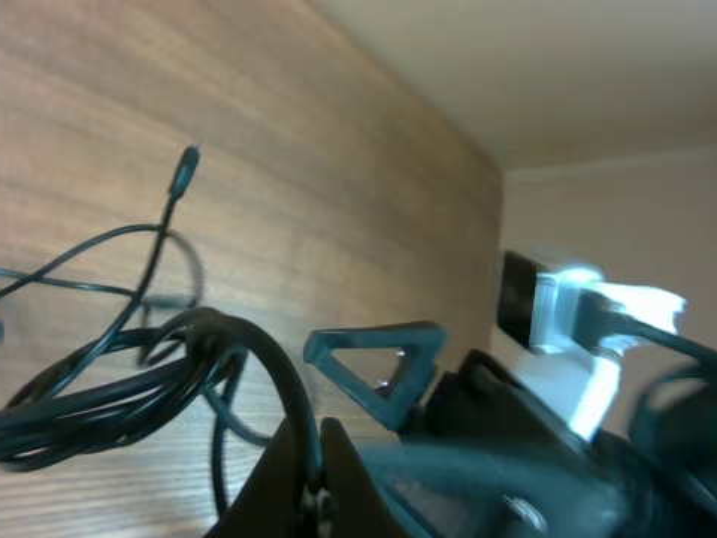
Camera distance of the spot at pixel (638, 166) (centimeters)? 92.0
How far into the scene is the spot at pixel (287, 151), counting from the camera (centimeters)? 56.9
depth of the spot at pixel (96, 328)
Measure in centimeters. 39.6
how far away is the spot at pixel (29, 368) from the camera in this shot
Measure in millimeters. 355
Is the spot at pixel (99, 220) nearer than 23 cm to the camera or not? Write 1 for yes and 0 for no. 0
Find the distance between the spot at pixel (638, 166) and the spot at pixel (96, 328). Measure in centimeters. 92.9
